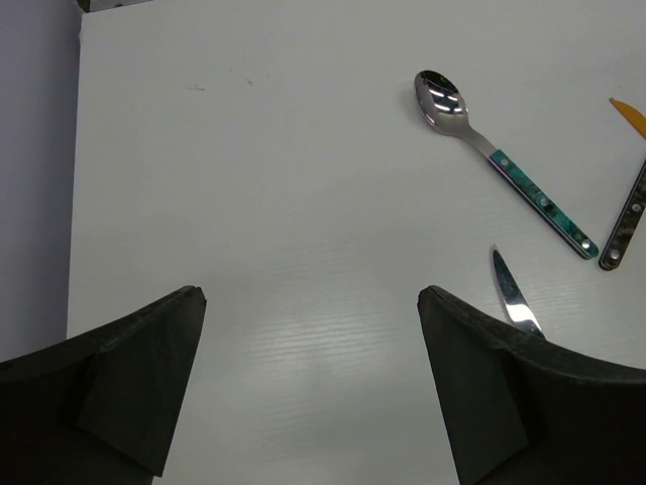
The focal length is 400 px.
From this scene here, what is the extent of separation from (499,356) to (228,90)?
1.257 feet

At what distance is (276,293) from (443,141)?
0.657 feet

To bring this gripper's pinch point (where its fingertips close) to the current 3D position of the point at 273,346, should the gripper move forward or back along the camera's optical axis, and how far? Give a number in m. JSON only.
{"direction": "forward", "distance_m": 0.166}

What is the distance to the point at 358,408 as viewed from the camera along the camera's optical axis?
296 mm

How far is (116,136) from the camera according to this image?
38.9cm

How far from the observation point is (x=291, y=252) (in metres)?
0.337

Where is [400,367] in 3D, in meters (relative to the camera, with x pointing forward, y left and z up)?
(0.302, -0.057, -0.091)

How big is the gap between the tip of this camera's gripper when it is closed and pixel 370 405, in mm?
183

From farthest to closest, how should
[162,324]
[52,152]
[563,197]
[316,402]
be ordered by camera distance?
[52,152] → [563,197] → [316,402] → [162,324]

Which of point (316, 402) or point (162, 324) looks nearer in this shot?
point (162, 324)

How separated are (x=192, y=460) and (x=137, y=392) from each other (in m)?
0.239

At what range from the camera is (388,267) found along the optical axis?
0.326 m

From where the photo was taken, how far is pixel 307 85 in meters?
0.386

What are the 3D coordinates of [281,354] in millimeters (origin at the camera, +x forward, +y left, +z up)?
(313, 36, -84)

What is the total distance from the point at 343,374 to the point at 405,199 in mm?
154

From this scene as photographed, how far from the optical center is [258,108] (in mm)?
383

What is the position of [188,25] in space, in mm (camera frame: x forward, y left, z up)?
(423, 149, 240)

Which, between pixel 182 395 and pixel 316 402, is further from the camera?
pixel 316 402

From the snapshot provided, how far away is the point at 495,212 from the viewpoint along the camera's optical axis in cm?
33.1

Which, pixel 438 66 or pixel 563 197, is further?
pixel 438 66

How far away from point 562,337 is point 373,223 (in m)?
0.170

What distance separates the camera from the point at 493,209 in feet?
1.088

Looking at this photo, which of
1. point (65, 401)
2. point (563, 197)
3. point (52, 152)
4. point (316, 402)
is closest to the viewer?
point (65, 401)

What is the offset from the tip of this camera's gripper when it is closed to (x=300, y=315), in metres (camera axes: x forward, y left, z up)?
(0.171, 0.015, -0.039)

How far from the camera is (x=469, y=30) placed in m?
0.387

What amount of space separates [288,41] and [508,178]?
0.257m

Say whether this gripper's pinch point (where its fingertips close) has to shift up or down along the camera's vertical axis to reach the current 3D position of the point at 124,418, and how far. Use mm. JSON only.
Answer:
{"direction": "down", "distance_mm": 24}
